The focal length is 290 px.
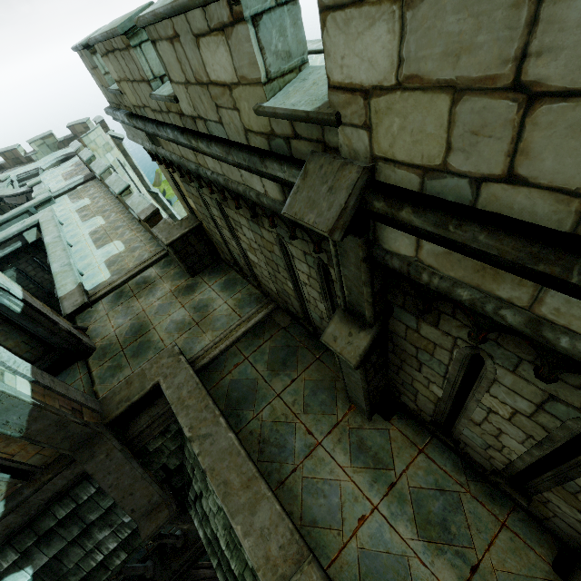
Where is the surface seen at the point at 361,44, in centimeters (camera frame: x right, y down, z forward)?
(40, -137, 161)

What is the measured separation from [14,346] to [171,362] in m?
4.22

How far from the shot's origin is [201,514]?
20.3 feet

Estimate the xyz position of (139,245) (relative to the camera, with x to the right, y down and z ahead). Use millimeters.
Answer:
(-6451, -1918, 12398)

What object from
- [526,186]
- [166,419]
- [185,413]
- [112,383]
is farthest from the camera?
[112,383]

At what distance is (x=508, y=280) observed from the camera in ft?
5.98

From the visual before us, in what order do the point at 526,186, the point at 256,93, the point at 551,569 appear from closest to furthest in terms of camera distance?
1. the point at 526,186
2. the point at 256,93
3. the point at 551,569

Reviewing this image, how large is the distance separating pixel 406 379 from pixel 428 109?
3.92 metres

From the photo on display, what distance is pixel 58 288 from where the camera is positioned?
10.6 m

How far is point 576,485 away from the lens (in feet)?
9.60

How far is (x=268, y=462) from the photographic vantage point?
546 cm

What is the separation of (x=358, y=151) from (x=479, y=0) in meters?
1.00

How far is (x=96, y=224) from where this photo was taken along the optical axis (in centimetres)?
1486

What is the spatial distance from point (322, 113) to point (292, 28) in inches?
38.7

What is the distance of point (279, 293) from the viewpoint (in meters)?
7.07

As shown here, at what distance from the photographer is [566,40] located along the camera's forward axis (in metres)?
1.05

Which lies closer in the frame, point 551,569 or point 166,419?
point 551,569

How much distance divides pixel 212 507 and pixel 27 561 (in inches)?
153

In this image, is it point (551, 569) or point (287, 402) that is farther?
point (287, 402)

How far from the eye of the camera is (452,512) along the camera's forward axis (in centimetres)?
438

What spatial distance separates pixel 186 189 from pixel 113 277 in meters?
5.92

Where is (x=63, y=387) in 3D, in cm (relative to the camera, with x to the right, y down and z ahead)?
(-441, 187, 563)
